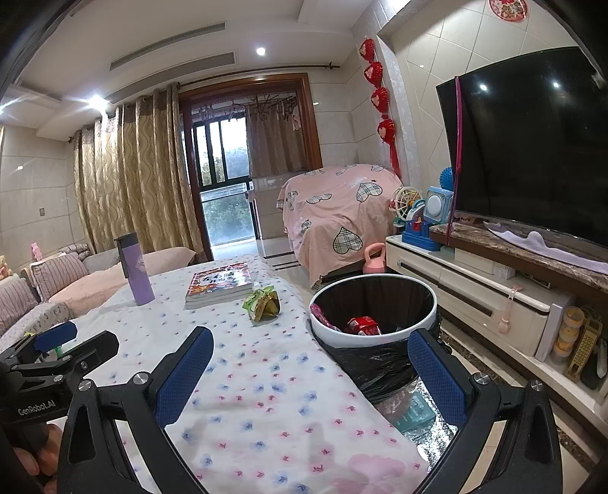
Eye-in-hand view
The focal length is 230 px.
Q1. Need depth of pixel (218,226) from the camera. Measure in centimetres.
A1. about 372 centimeters

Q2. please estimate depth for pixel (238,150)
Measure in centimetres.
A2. about 349 centimeters

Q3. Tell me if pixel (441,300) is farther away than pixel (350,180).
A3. no

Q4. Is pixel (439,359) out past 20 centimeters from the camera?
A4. no

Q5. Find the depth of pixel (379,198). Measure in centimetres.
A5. about 152 centimeters

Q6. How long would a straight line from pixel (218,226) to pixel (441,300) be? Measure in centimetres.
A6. about 357 centimeters

